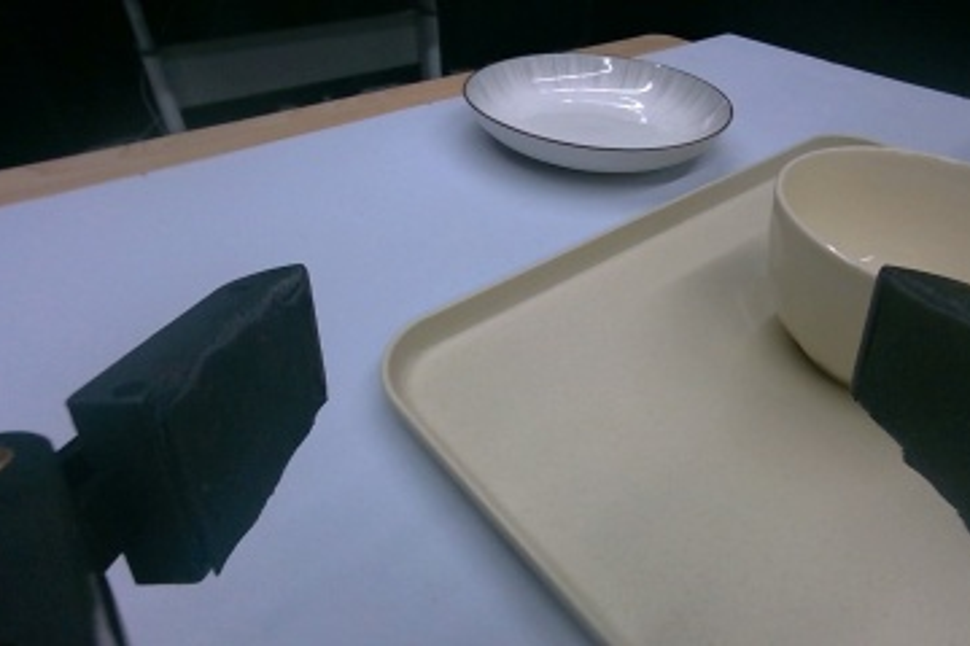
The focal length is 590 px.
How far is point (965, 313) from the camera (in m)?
0.073
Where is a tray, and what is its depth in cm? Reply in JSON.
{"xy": [623, 445], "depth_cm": 20.8}
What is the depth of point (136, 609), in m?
0.156
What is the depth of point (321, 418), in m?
0.212
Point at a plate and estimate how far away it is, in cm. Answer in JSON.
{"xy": [599, 111], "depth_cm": 44.3}
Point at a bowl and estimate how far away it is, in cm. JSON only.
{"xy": [947, 227], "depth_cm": 26.4}
